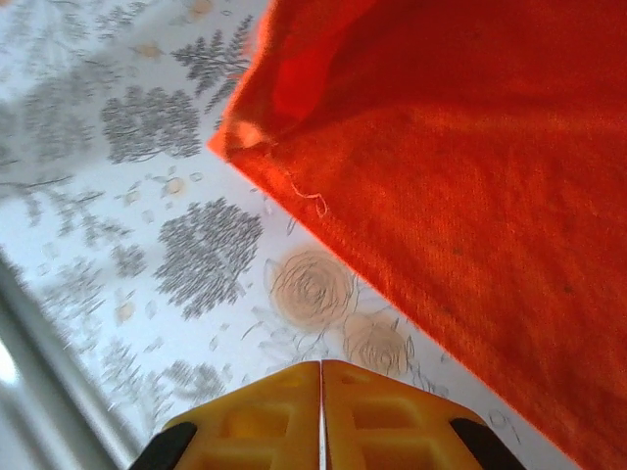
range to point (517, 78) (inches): 7.3
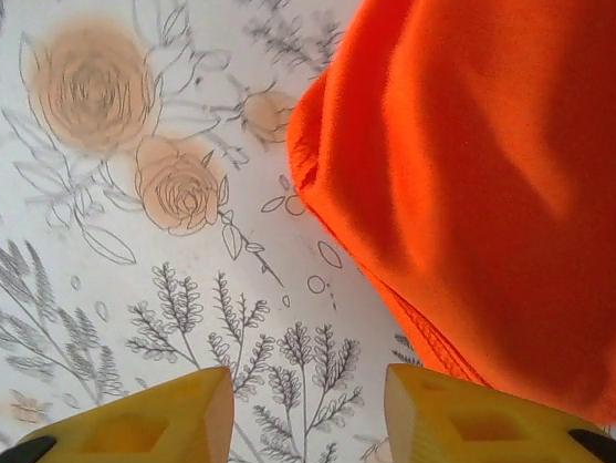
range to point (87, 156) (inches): 5.5
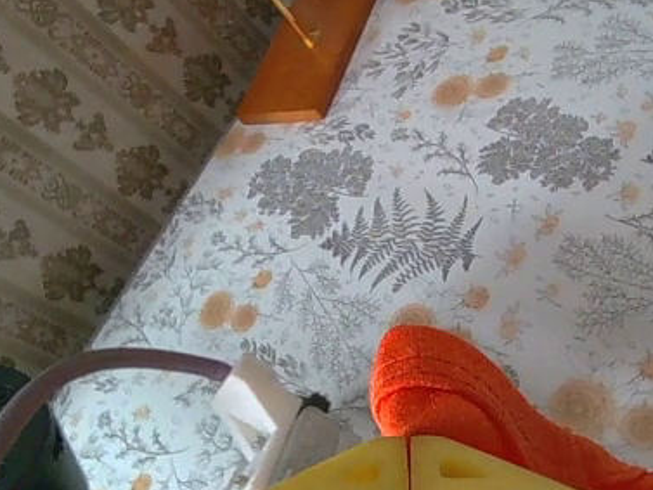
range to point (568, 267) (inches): 18.6
